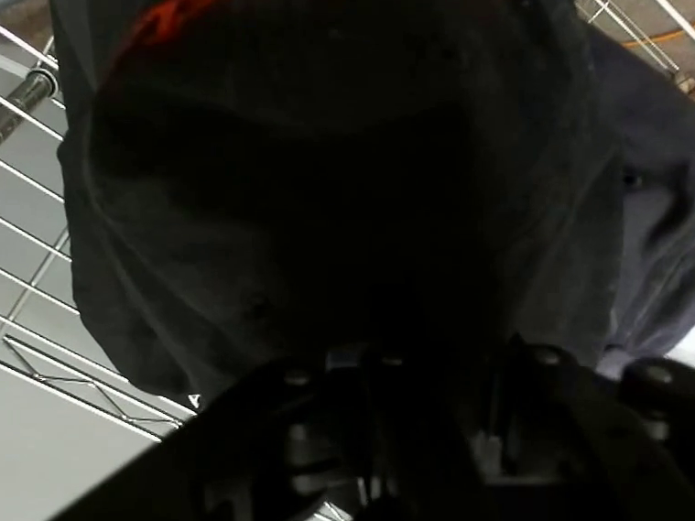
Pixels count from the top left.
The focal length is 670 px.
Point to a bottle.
I don't see a bottle.
Find a dark bluish cap and give the pixel.
<678, 207>
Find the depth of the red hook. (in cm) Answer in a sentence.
This photo doesn't show any red hook.
